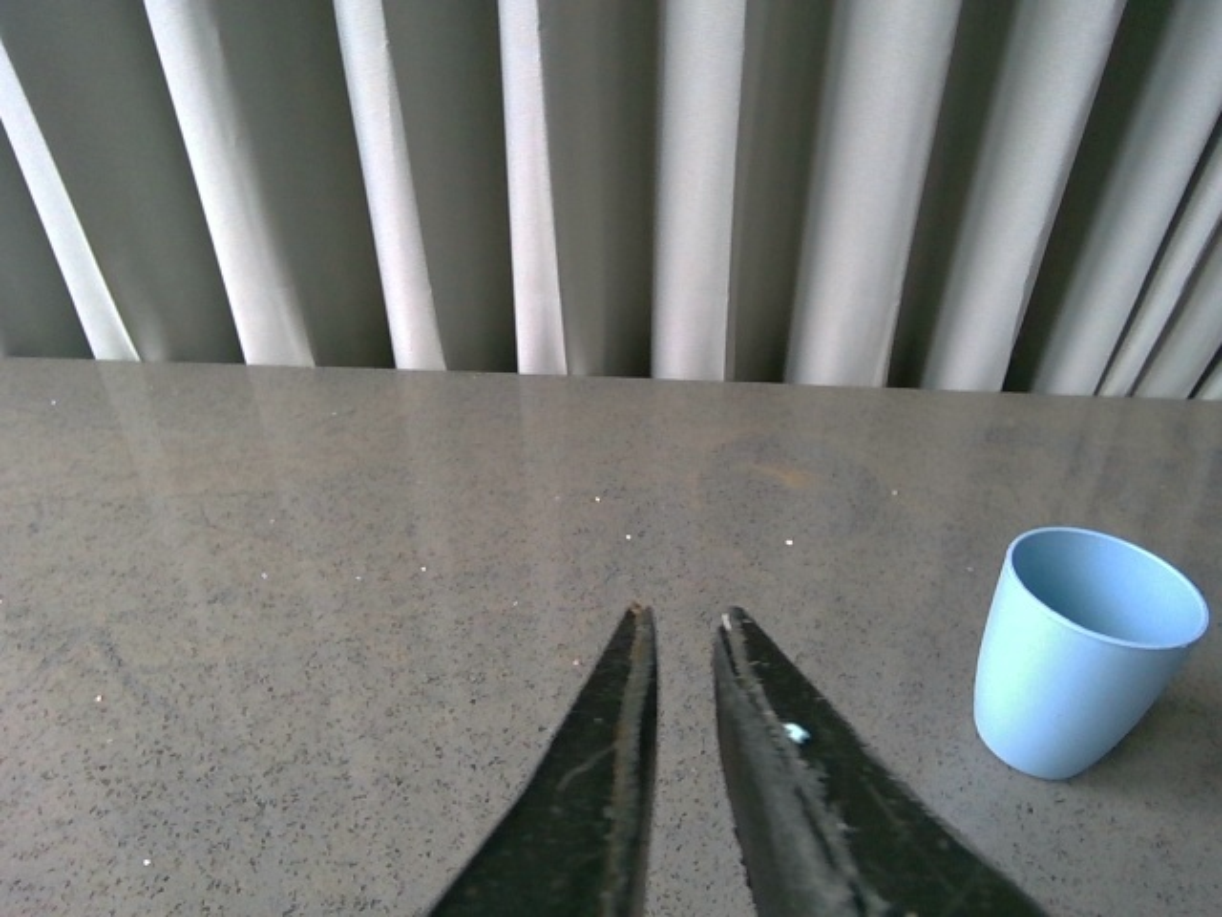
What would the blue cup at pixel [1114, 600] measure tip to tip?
Best guess, 117 mm.
